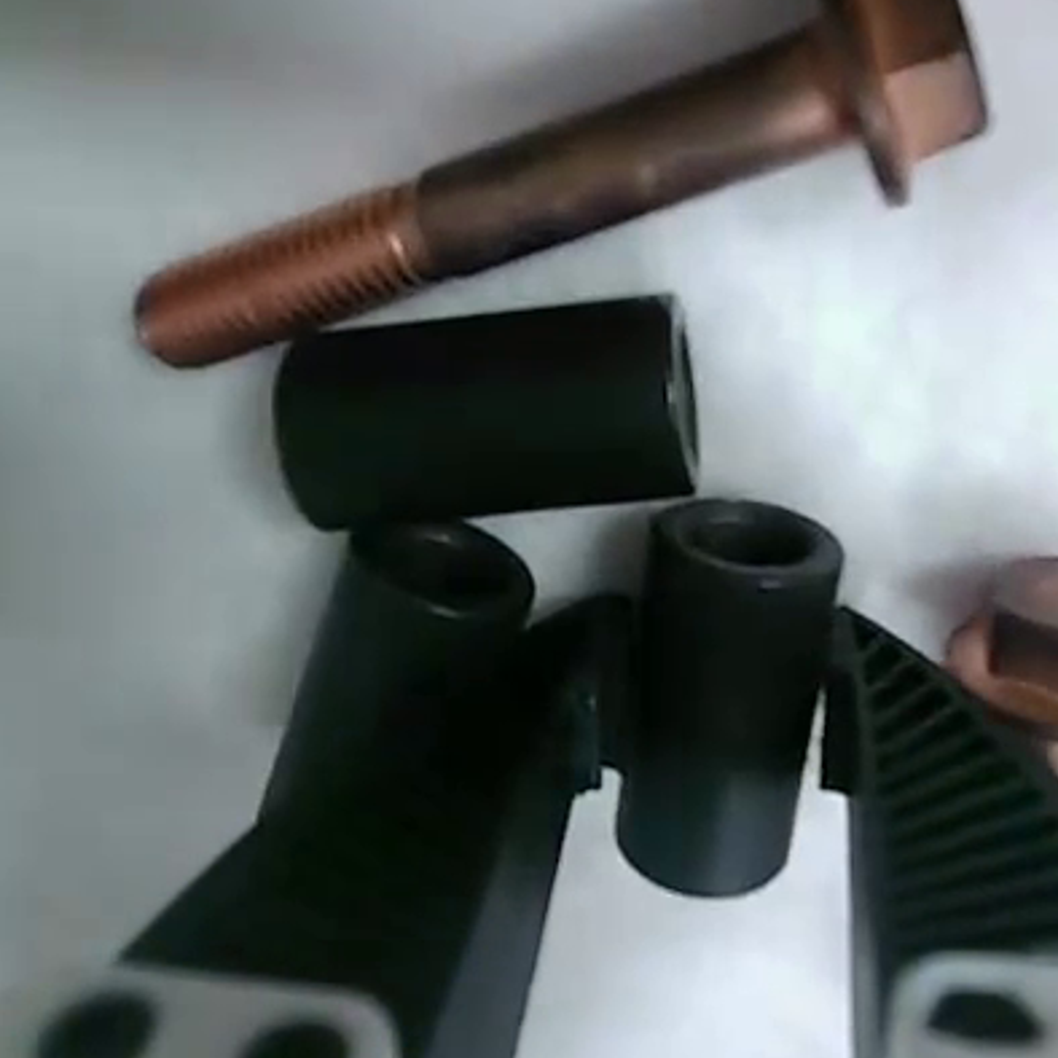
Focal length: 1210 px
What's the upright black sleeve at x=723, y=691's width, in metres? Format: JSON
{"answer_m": 0.019}
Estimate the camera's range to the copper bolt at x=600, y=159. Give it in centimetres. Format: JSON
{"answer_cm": 11.2}
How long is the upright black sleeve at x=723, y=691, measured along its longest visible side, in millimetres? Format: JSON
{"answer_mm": 43}
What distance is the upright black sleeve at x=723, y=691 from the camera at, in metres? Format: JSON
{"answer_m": 0.123}
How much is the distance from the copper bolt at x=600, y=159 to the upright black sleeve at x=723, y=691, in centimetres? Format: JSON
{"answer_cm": 5.4}
